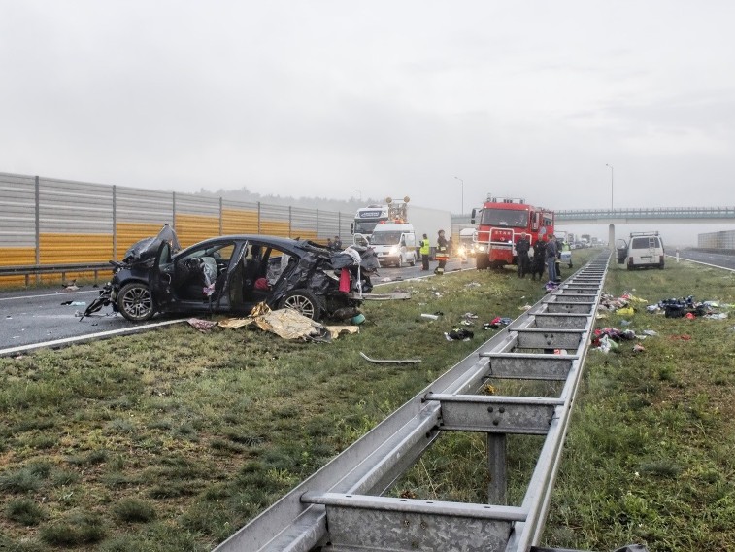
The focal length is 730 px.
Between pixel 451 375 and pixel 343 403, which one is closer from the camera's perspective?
pixel 451 375

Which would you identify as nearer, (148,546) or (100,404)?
(148,546)

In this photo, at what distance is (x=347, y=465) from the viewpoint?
3062mm

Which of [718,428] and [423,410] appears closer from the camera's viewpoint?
[423,410]

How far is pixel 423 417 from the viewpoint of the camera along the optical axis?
3.72m

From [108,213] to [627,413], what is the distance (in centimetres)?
2226

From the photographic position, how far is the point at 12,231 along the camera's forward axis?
20.9 m

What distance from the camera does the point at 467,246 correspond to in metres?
47.5

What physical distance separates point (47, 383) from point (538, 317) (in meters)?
5.15

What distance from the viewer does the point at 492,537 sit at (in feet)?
8.01

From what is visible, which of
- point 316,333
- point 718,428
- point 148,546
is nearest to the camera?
point 148,546

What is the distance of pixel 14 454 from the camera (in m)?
5.22

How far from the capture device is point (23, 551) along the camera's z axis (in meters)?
3.73

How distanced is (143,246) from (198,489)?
8230 millimetres

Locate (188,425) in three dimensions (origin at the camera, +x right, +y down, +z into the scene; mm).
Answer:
(-1507, 1257, 6132)

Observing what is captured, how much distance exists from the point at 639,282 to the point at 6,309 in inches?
876

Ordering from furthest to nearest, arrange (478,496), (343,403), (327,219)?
(327,219)
(343,403)
(478,496)

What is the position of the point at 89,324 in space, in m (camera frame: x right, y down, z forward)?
(-4.52, 0.78, 11.81)

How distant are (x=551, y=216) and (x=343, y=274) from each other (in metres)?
28.4

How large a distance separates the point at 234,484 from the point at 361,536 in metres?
2.52

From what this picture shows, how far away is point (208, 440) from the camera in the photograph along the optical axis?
584 centimetres

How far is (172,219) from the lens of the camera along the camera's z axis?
2930 cm

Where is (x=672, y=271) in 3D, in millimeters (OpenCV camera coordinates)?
(14985, -214, 36016)
